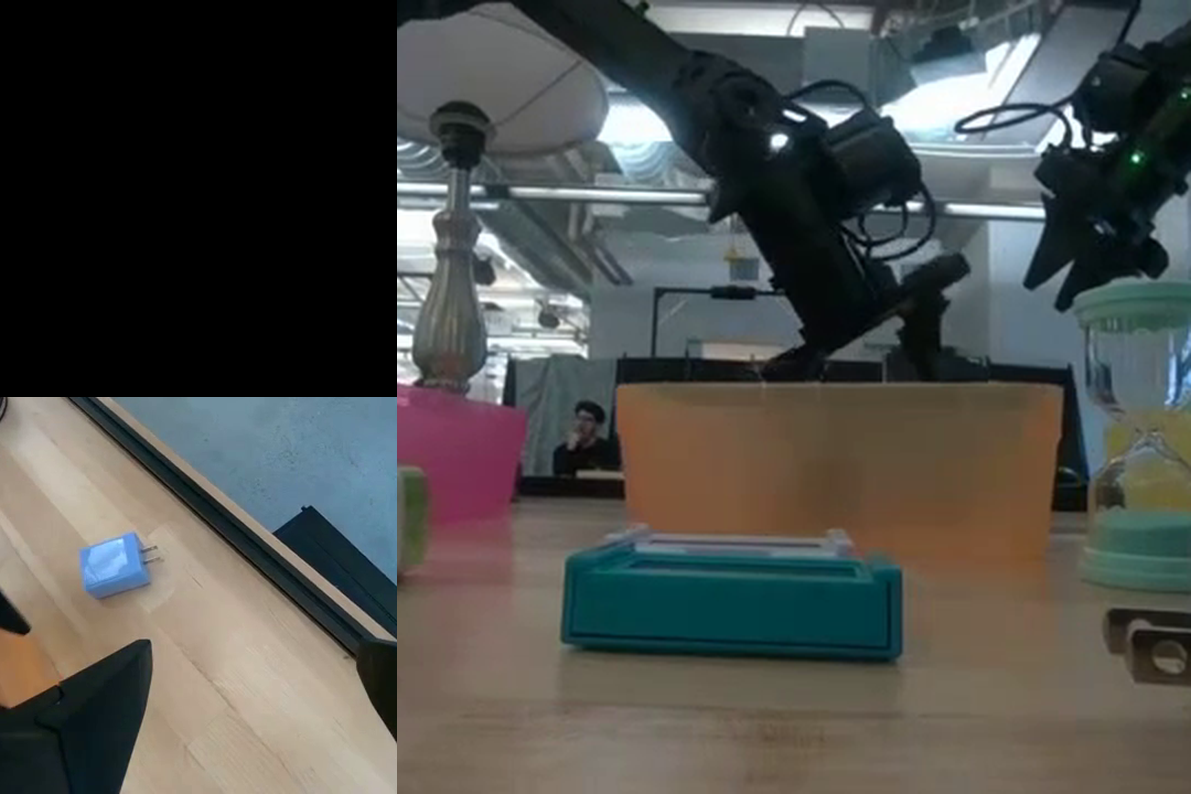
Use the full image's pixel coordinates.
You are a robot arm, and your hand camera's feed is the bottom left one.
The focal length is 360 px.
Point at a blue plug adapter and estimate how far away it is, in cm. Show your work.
Location: (112, 568)
Opposite edges: (111, 538), (126, 590)
Size in the image = √((126 - 111)² + (590 - 538)²) = 54 px
Physical size ≈ 5.0 cm
Depth = focal length · physical size / size in the image = 360 · 5.0 / 54 = 33.3 cm
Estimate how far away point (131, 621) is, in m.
0.33
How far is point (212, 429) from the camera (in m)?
1.51
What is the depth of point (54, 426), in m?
0.44
